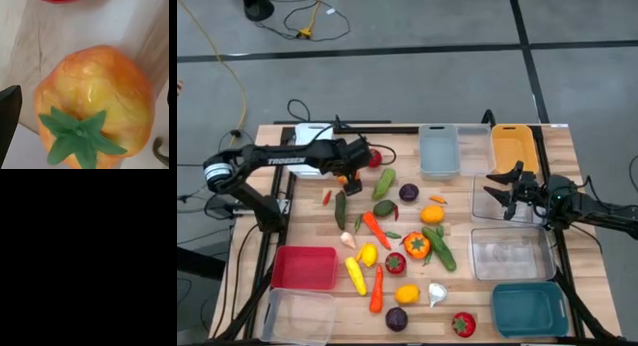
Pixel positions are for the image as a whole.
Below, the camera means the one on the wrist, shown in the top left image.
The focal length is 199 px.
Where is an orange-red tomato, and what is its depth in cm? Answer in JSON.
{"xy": [93, 104], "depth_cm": 10.8}
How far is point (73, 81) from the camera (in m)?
0.112
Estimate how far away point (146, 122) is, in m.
0.112
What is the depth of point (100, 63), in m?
0.113
